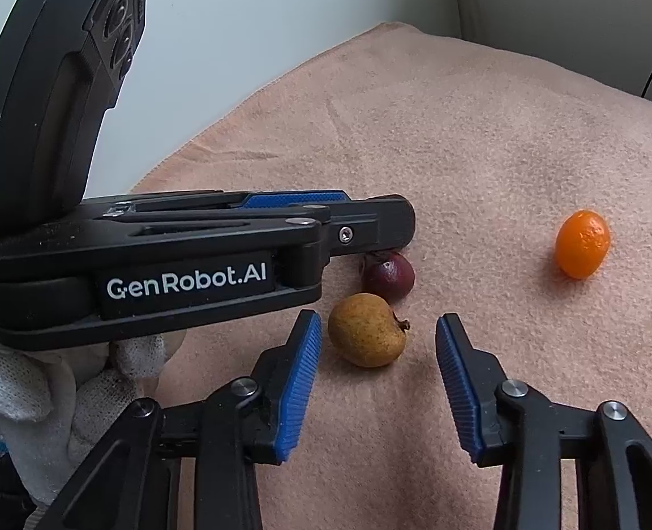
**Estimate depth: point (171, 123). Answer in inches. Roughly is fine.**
10

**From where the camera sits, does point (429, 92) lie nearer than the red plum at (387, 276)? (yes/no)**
No

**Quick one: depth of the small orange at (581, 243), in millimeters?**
108

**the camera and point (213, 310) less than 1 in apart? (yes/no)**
No

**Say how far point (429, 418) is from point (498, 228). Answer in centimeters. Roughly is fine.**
9

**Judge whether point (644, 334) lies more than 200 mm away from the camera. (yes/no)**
No

